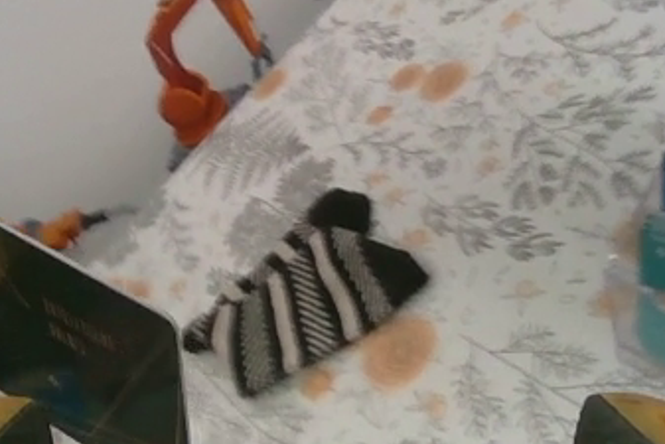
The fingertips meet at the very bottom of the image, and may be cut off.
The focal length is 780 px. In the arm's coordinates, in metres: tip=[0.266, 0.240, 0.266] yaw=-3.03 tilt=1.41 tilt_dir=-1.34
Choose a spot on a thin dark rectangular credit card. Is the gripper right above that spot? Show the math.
Thin dark rectangular credit card: pixel (62, 332)
Where the gripper would land: below the image
Error right in the image ≈ -0.044 m
Error up in the image ≈ 0.029 m
Image right, in the arm's axes = (cos(yaw), sin(yaw)) = (cos(-3.03), sin(-3.03)) = (-0.994, -0.111)
Image up, in the arm's axes = (-sin(yaw), cos(yaw)) = (0.111, -0.994)
Move = error right × image right + error up × image up = -0.044 × (-0.994, -0.111) + 0.029 × (0.111, -0.994) = (0.047, -0.024) m
Target = tip + move = (0.266, 0.240) + (0.047, -0.024) = (0.313, 0.216) m
Length of the move = √(0.047² + (-0.024)²) = 0.053 m
Lined up (within 0.02 m)? 0.053 ≥ 0.02, so no
